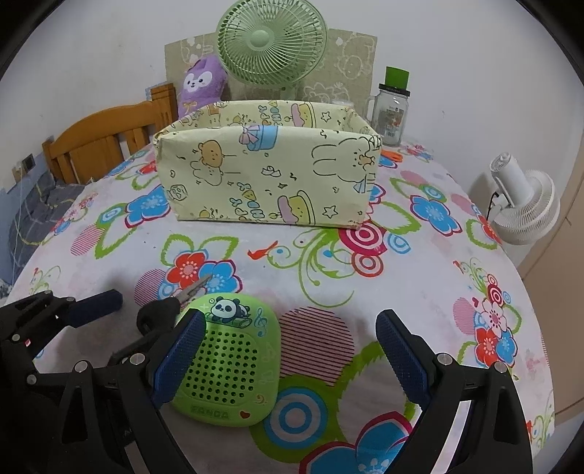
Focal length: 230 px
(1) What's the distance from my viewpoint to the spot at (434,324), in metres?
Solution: I'd estimate 0.145 metres.
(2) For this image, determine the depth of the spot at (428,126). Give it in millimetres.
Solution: 491 millimetres from the camera.
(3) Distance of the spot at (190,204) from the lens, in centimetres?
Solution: The depth is 20.2 centimetres.
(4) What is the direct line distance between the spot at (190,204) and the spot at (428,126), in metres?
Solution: About 0.657 metres.
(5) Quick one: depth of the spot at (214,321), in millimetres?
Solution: 138 millimetres, roughly.
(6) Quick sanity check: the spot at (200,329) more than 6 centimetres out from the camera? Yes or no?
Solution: Yes
